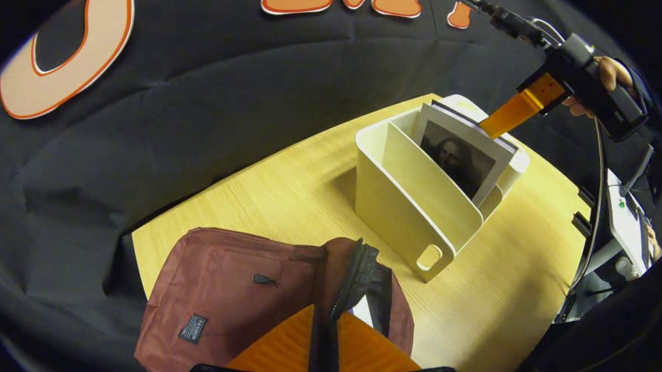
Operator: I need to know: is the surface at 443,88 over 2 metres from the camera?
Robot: no
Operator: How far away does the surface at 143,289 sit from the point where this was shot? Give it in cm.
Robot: The camera is 36.1 centimetres from the surface at 143,289.
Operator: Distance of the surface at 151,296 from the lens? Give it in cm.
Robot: 24.5 centimetres, roughly.
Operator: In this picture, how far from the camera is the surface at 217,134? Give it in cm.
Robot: The depth is 41.9 centimetres.
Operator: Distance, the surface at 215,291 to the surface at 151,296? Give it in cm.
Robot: My estimate is 10.8 centimetres.
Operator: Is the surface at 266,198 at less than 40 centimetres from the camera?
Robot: no
